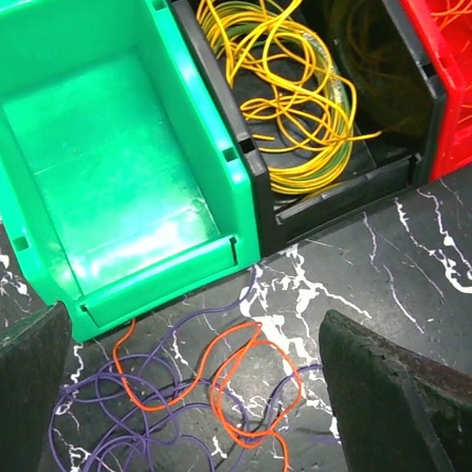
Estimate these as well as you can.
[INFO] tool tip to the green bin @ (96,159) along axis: 16 cm
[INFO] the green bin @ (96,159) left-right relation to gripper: left
